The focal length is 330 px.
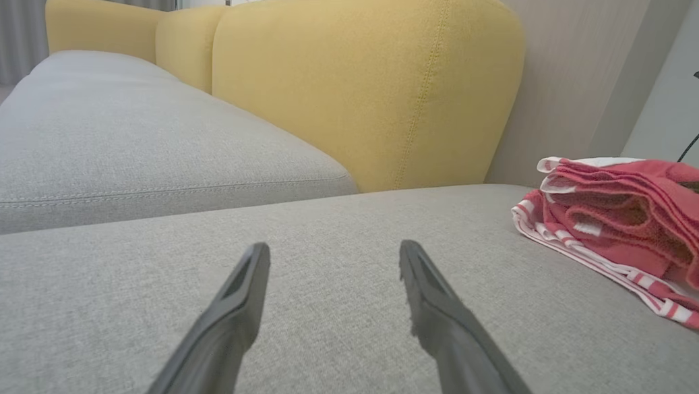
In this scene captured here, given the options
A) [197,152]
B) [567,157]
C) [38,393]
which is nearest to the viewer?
[38,393]

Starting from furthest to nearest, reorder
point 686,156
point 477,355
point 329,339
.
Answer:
point 686,156 → point 329,339 → point 477,355

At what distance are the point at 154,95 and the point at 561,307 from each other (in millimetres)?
852

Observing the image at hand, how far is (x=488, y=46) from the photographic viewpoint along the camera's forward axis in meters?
0.597

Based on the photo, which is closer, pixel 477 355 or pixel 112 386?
pixel 477 355

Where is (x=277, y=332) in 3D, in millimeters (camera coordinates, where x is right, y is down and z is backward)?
(-33, 63, -146)

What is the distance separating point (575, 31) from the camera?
2.142 feet

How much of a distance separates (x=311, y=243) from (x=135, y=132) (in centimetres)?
39.5

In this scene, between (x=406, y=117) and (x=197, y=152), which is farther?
(x=406, y=117)

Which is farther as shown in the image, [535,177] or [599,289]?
[535,177]

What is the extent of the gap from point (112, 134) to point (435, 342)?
529 mm

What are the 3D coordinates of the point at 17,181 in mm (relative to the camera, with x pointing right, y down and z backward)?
(-352, -18, -321)

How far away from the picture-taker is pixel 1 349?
0.112 m

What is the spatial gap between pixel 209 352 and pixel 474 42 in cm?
63.4

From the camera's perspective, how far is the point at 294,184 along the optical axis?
0.510 metres

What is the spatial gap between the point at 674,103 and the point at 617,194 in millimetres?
737

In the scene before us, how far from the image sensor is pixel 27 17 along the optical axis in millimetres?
2438

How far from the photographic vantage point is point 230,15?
122.5 centimetres

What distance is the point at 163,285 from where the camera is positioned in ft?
0.538

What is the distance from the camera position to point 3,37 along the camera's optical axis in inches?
93.55

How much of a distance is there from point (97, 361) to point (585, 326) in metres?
0.253

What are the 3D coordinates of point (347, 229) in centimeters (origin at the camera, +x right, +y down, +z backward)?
(-0.2, 2.6, -26.8)

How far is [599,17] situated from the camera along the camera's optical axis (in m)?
0.622
